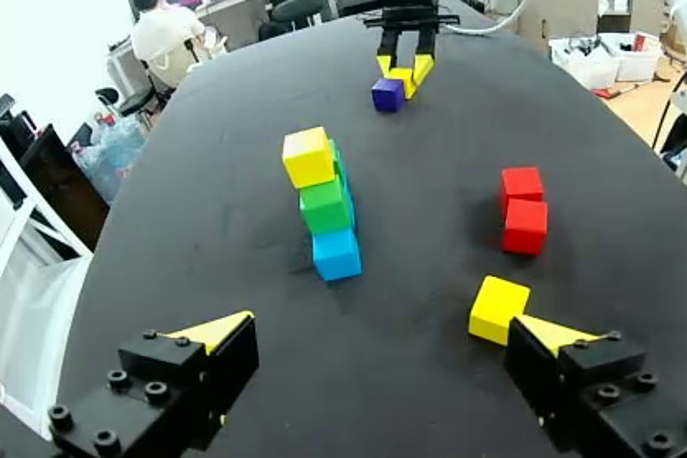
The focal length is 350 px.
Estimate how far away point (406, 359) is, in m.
0.21
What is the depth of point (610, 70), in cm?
165.4
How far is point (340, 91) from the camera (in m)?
0.48
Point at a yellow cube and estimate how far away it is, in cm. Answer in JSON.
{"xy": [501, 300], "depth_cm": 19.7}
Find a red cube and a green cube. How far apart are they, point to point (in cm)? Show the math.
Red cube: at (526, 216), depth ≈ 23.9 cm
Green cube: at (322, 201), depth ≈ 24.2 cm
Offset across the image ≈ 14.8 cm
Depth offset = 24.2 - 23.9 = 0.3 cm
Straight-line distance = √(offset across the image² + depth offset²) = √(14.8² + 0.3²) = 14.8 cm
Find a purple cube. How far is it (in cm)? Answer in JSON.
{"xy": [387, 93], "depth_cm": 40.2}
